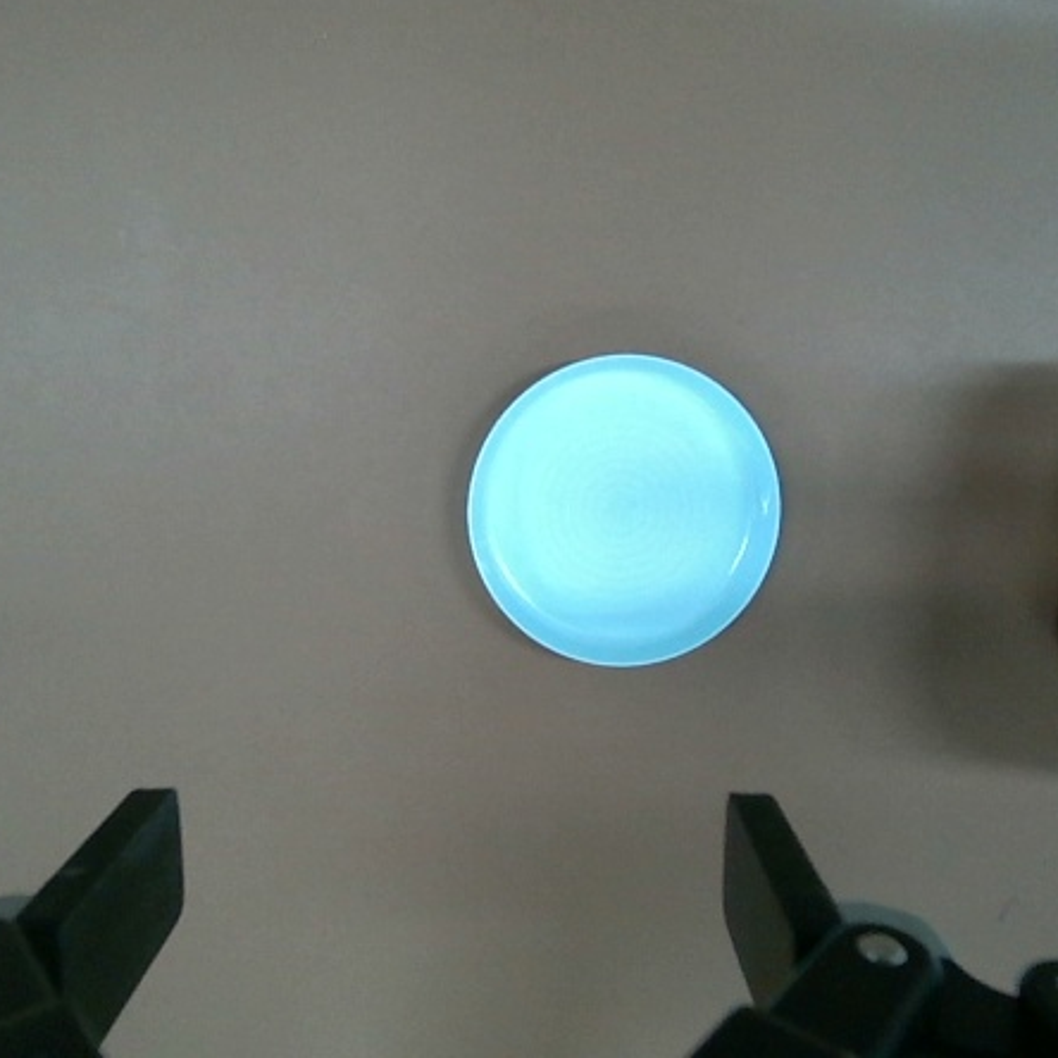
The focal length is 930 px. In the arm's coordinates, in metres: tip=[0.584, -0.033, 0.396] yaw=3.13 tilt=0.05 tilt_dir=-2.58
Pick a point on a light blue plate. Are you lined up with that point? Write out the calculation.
Light blue plate: at (623, 515)
Where the gripper would land: (469, 557)
Offset right in the picture ≈ 0.094 m
Offset up in the picture ≈ 0.024 m
Picture right, in the arm's axes = (cos(yaw), sin(yaw)) = (cos(3.13), sin(3.13)) = (-1.000, 0.012)
Picture up, in the arm's axes = (-sin(yaw), cos(yaw)) = (-0.012, -1.000)
Move = offset right · picture right + offset up · picture up = 0.094 · (-1.000, 0.012) + 0.024 · (-0.012, -1.000) = (-0.094, -0.023) m
New position = tip + move = (0.584, -0.033) + (-0.094, -0.023) = (0.490, -0.056) m
Length of the move = √((-0.094)² + (-0.023)²) = 0.097 m
Lined up (within 0.02 m)? 0.097 ≥ 0.02, so no
